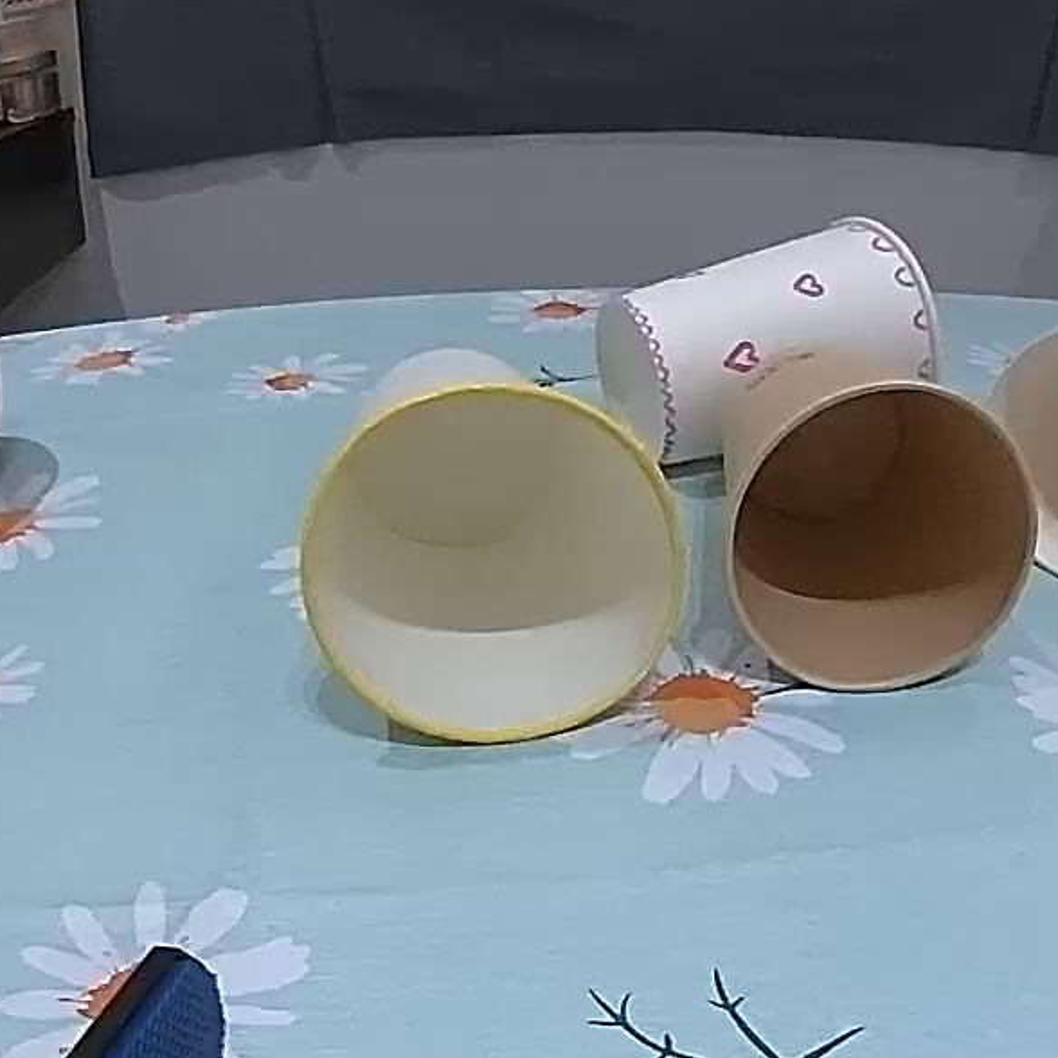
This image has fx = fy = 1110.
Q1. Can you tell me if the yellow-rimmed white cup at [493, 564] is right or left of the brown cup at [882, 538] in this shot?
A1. Left.

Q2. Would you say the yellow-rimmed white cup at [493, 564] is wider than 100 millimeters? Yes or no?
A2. No.

